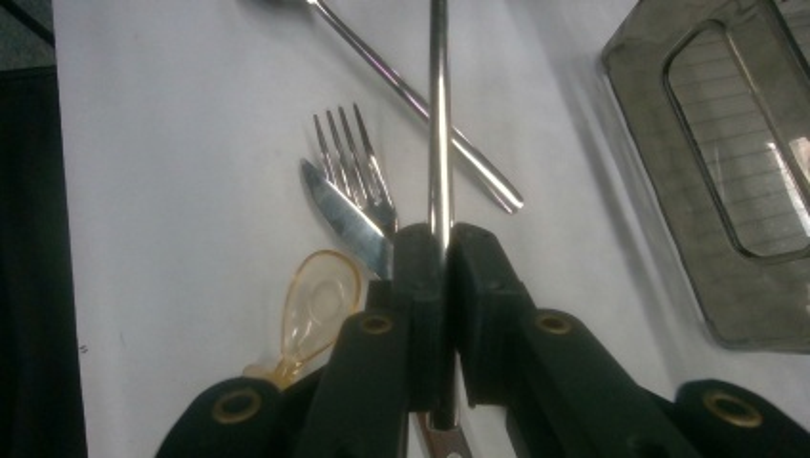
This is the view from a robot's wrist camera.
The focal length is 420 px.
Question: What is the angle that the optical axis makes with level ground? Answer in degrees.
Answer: 75

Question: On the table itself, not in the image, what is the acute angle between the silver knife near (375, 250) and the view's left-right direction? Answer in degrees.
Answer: 45

